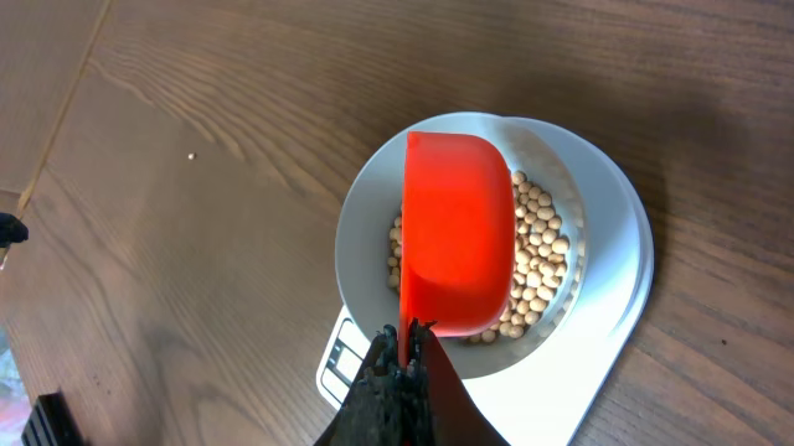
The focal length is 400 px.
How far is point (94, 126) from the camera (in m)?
0.602
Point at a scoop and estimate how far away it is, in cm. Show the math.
Location: (459, 221)
Endpoints: (454, 336), (461, 134)
Size in pixels = √((461 - 454)² + (336 - 134)²) = 202 px
Physical size ≈ 6.2 cm
Depth = focal length × physical size / size in pixels = 400 × 6.2 / 202 = 12.3 cm
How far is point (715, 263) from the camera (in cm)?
19.2
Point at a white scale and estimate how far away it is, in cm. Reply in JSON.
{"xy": [536, 413], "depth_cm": 20.2}
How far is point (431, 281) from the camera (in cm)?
11.1
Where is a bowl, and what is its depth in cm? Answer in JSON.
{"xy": [370, 209], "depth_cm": 22.0}
